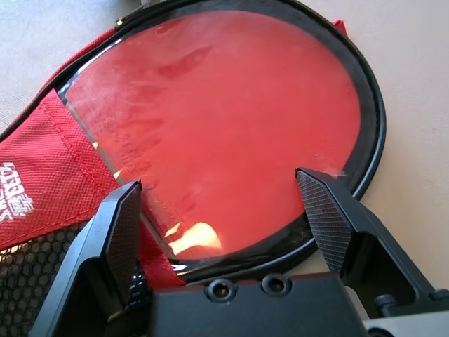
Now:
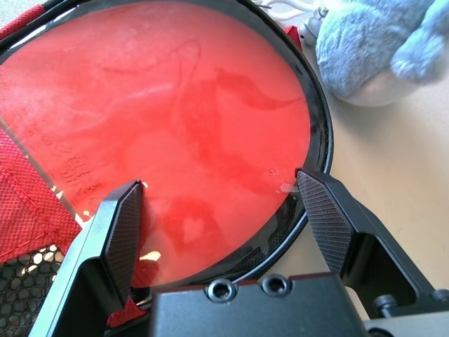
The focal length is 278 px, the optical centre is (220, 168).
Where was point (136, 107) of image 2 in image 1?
[186, 102]
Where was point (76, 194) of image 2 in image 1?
[130, 173]
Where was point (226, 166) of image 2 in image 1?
[271, 155]
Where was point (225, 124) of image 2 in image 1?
[270, 116]
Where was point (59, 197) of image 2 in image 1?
[116, 175]
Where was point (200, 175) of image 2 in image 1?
[245, 162]
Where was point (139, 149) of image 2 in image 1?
[187, 139]
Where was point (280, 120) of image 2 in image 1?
[328, 111]
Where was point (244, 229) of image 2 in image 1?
[289, 216]
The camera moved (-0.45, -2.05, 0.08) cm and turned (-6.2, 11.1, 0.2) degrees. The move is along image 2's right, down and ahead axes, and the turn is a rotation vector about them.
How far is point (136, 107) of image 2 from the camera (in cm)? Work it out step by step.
Same point in image 1: (186, 102)
Lens distortion: small
Corrected for the turn = (186, 102) rotated by (6.2, -11.1, -0.2) degrees = (127, 66)
Disparity in y = 66 - 107 = -41 px
Pixels from centre = 66 - 168 = -102 px
Depth = (focal length * move down - pixels from centre * move ahead) / disparity = (278 * (-2.05) - (-102) * 0.08) / (-41) = (-569.9 - (-8.16)) / (-41) = -561.74 / (-41) = 13.7 cm
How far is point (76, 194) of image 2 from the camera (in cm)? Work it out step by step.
Same point in image 1: (130, 173)
Lens distortion: small
Corrected for the turn = (130, 173) rotated by (6.2, -11.1, -0.2) degrees = (65, 142)
Disparity in y = 142 - 194 = -52 px
Pixels from centre = 142 - 168 = -26 px
Depth = (focal length * move down - pixels from centre * move ahead) / disparity = (278 * (-2.05) - (-26) * 0.08) / (-52) = (-569.9 - (-2.08)) / (-52) = -567.82 / (-52) = 10.9 cm
